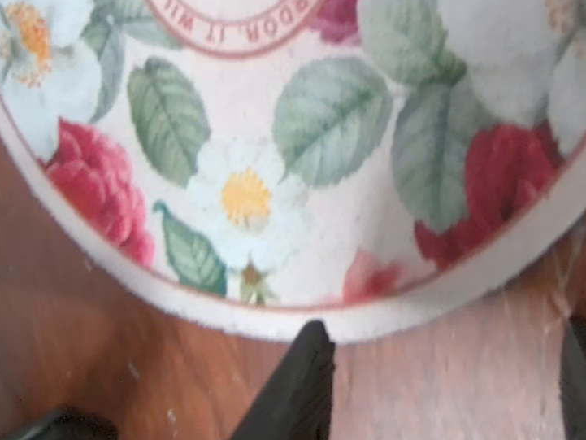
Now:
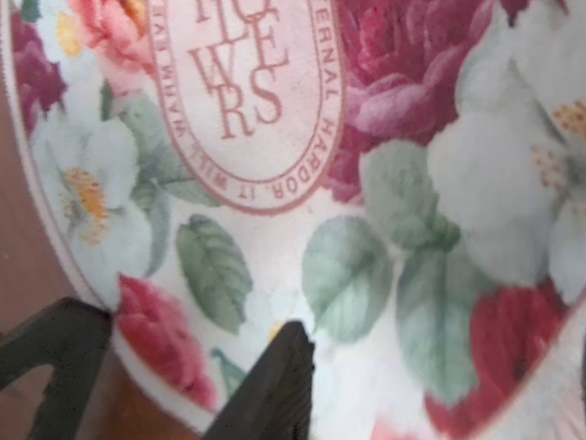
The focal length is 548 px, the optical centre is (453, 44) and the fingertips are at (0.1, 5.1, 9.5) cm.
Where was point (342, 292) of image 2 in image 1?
[325, 134]
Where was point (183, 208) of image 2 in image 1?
[140, 50]
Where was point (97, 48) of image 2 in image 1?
out of view
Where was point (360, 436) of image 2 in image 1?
[333, 278]
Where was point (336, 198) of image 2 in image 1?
[324, 39]
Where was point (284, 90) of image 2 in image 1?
out of view
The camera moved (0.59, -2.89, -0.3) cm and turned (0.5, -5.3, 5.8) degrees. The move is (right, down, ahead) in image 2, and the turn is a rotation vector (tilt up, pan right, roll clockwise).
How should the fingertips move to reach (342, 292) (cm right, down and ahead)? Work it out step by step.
In image 1: (325, 134)
Lens distortion: small
With the camera's turn undone = (325, 134) rotated by (-0.5, 5.3, -5.8) degrees = (387, 147)
Shift in y = 147 - 292 = -145 px
Pixels from centre = 147 - 44 = 103 px
Depth = (focal length * move down - pixels from centre * move ahead) / shift = (548 * (-2.89) - 103 * (-0.3)) / (-145) = (-1583.72 - (-30.9)) / (-145) = -1552.82 / (-145) = 10.7 cm
Right of the camera: about -2.2 cm
Down from the camera: about 4.5 cm
From the fingertips = (right, down, depth) - fingertips = (-2.2, 4.5, 10.7) - (0.1, 5.1, 9.5) = (-2.3, -0.6, 1.2) cm
Would the fingertips close on that exact spot? maybe
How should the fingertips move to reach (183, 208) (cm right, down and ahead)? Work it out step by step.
In image 1: (140, 50)
Lens distortion: small, but non-square pixels can throw off triangulation
Depth by eye: about 13.3 cm
Right of the camera: about -6.6 cm
Down from the camera: about 3.7 cm
From the fingertips = (right, down, depth) - fingertips = (-6.6, 3.7, 13.3) - (0.1, 5.1, 9.5) = (-6.7, -1.4, 3.8) cm
Would the fingertips close on that exact spot? no
